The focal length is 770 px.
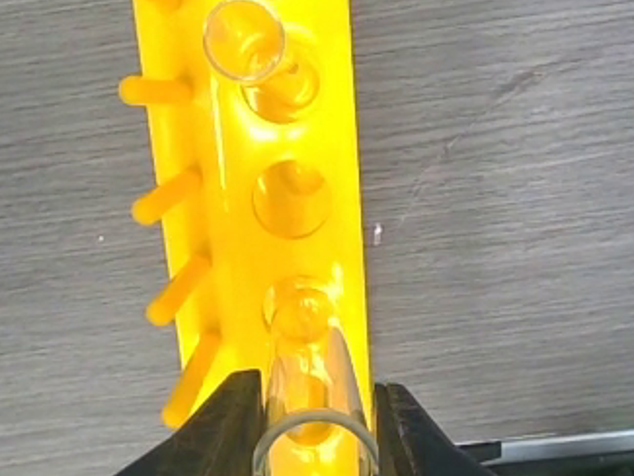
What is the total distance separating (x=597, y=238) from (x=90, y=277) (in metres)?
0.205

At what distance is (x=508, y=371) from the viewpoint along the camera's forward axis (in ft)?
1.033

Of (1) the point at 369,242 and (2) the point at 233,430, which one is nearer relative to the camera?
(2) the point at 233,430

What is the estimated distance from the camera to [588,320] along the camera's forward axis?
310 mm

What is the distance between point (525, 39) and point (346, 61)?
11.7 centimetres

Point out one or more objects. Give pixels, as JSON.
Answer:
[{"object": "clear tube", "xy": [318, 434]}]

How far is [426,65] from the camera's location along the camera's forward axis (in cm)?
29.4

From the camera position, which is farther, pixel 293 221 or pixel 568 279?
pixel 568 279

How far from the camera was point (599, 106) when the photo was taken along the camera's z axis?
29.5cm

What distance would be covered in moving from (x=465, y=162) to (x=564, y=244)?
0.052 meters

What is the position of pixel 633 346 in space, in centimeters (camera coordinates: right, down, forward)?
(13.1, 4.5, 31.1)

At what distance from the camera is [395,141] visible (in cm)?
29.9

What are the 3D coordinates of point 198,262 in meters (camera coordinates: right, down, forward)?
(-0.036, 0.008, 0.236)

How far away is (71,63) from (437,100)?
13.9cm

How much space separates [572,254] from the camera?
305 mm

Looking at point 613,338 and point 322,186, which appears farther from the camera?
point 613,338

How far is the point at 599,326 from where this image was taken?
31.0 cm

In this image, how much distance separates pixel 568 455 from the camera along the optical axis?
32.2cm
